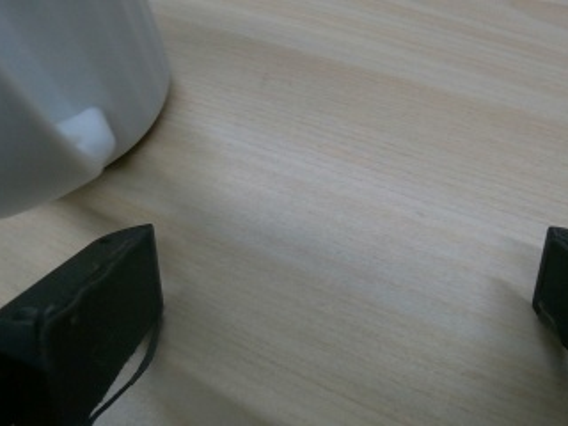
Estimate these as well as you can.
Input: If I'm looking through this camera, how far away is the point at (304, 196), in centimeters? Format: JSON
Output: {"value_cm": 11.6}
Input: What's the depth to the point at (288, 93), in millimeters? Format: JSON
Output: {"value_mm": 137}
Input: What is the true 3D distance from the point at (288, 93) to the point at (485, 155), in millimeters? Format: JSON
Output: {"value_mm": 70}
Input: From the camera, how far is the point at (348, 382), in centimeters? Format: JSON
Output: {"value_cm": 8.9}
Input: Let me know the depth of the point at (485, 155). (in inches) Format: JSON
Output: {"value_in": 4.7}
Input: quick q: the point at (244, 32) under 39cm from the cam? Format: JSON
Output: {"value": true}
